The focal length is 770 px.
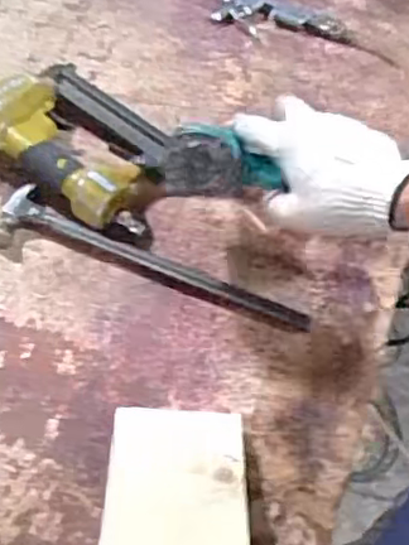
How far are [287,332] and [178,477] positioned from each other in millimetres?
179

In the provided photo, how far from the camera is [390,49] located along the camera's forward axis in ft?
2.889

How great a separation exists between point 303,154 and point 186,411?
0.719ft

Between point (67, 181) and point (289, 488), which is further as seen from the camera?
point (67, 181)

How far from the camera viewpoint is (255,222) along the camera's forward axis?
2.433ft

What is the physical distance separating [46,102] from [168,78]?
15.5 centimetres

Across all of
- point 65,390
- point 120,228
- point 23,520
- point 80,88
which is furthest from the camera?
point 80,88

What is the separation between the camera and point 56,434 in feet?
2.008

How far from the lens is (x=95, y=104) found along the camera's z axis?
0.788m

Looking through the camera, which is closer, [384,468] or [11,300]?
[11,300]

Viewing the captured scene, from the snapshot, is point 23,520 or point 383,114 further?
point 383,114

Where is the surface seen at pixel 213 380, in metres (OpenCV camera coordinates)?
(0.007, 0.090, 0.652)

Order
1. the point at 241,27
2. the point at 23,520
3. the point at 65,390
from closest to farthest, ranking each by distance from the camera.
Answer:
the point at 23,520
the point at 65,390
the point at 241,27

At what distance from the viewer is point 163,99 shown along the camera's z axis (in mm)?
827

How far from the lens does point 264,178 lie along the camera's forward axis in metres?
0.624

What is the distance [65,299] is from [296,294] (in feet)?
0.680

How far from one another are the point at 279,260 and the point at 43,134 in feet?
0.862

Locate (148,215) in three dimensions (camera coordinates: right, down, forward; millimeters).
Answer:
(-54, -55, 736)

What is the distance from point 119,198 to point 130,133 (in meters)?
0.113

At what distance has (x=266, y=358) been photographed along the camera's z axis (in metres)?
0.667

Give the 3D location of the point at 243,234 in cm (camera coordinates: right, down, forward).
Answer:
(3.6, -3.7, 73.7)

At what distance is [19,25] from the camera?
2.899 ft

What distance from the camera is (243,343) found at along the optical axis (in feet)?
2.197
